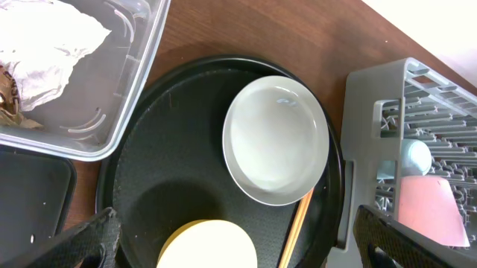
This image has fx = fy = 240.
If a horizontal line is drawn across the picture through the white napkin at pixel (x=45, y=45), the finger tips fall below it.
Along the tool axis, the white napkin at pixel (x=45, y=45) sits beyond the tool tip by 163 millimetres.
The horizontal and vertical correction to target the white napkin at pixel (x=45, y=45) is 179 millimetres to the left and 49 millimetres up.
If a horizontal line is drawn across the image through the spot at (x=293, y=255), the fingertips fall above it.
